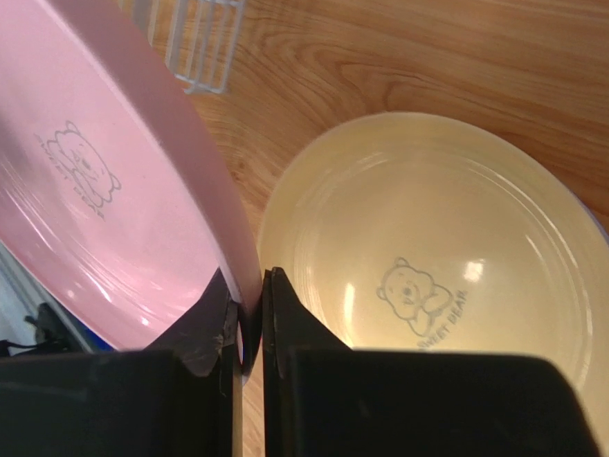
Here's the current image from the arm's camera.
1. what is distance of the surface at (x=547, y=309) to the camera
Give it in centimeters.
Looks like 23.4 cm.
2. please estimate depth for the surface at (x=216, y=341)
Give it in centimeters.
Roughly 8.4 cm.
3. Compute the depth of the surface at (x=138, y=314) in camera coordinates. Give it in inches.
7.4 in from the camera.
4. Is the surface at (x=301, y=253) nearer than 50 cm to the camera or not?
Yes.
